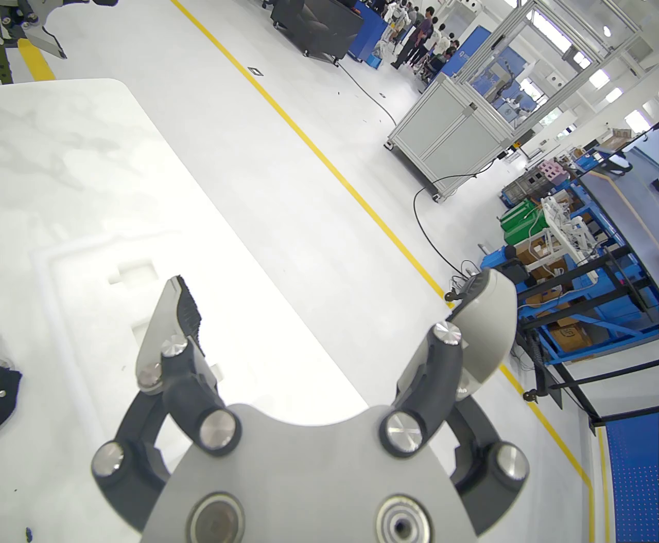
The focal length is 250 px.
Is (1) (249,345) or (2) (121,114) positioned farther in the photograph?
(2) (121,114)

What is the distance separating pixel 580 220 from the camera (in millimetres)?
1929

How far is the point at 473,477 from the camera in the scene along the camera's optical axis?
0.066 metres

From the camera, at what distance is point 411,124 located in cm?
256.6

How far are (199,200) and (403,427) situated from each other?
52.8cm

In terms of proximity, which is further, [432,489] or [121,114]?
[121,114]

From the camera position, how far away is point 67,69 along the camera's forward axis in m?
1.255

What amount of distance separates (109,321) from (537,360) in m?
2.638

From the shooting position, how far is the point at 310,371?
1.397 ft

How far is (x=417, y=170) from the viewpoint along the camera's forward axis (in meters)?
2.990

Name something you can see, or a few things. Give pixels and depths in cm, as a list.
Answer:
- foam [62,288]: 28.8 cm

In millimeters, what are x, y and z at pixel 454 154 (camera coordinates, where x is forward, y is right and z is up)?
(2470, 1433, 1147)

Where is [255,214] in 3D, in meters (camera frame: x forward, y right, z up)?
(1.361, -0.339, 0.274)

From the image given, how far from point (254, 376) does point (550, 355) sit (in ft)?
9.811

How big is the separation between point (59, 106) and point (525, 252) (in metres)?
3.168

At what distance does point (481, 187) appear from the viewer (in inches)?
169.85

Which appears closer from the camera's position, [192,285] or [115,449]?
[115,449]

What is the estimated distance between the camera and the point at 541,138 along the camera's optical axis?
15.479 feet
